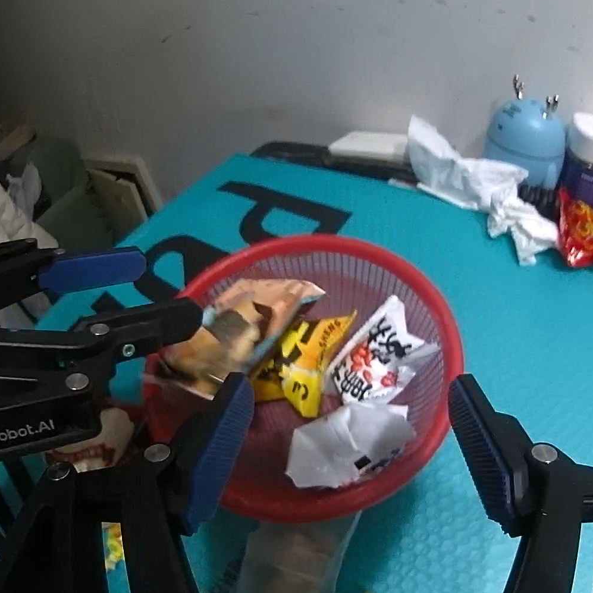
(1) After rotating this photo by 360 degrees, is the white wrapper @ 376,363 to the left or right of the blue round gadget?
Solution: Left
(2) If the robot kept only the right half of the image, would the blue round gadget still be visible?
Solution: Yes
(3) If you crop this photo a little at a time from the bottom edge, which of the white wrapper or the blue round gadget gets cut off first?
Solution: The white wrapper
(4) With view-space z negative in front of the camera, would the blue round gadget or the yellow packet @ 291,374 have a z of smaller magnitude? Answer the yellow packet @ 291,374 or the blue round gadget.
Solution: The yellow packet
